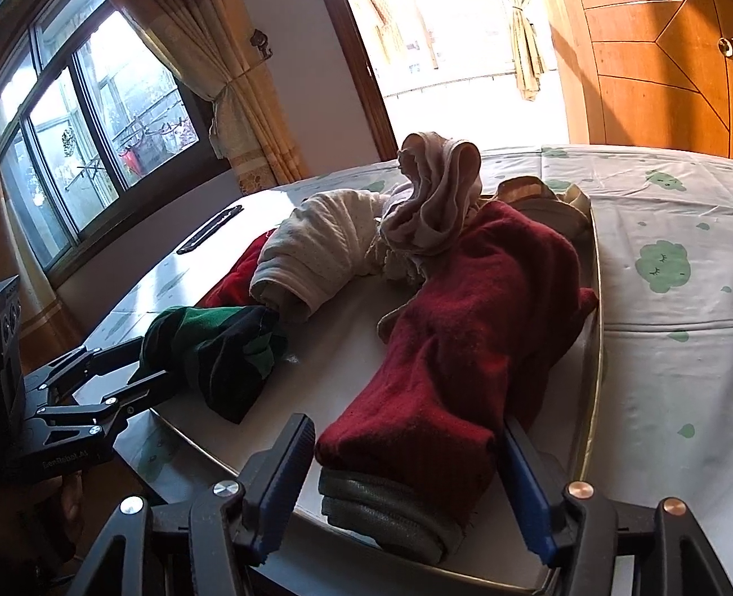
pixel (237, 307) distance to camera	21 cm
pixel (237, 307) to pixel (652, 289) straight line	26 cm
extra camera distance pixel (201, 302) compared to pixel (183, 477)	12 cm
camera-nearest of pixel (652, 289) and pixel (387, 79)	pixel (652, 289)
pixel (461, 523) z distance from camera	9 cm
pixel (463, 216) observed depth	15 cm
